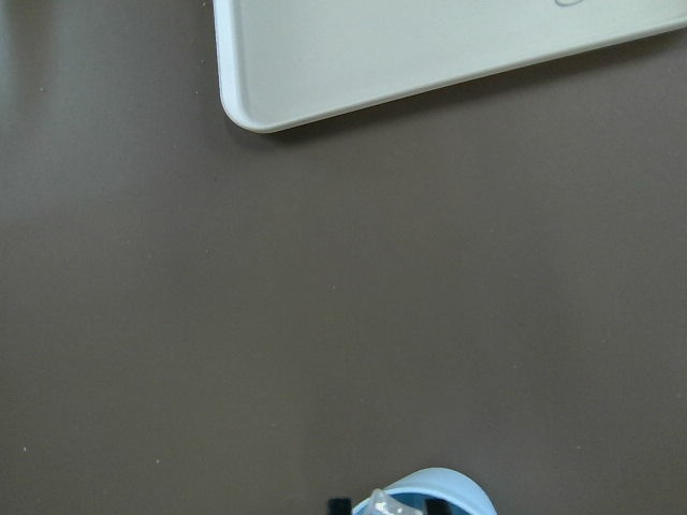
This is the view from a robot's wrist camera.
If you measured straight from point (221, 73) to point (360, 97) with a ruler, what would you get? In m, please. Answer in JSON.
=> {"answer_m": 0.099}
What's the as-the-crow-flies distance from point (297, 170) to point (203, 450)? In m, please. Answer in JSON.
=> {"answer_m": 0.185}
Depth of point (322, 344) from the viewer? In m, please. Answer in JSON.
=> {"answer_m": 0.297}
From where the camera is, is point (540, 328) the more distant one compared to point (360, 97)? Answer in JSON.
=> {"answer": false}
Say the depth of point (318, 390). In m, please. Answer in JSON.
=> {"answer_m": 0.293}
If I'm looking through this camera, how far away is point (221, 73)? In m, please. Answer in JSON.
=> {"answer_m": 0.337}
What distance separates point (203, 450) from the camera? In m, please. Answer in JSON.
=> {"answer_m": 0.307}
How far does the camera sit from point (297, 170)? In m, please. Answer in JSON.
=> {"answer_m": 0.321}
